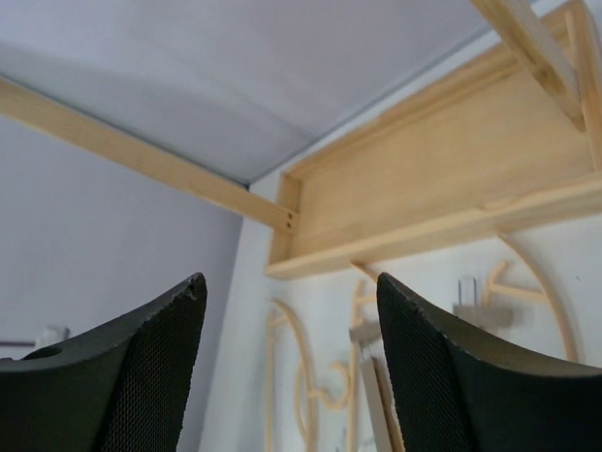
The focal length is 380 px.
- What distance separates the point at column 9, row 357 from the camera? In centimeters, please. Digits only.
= 70.9
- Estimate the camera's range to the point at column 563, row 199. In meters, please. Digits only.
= 0.351
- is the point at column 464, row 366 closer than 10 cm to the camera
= Yes
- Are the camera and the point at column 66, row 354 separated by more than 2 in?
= Yes
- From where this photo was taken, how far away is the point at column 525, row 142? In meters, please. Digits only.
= 0.446
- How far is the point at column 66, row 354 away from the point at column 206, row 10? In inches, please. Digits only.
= 26.5
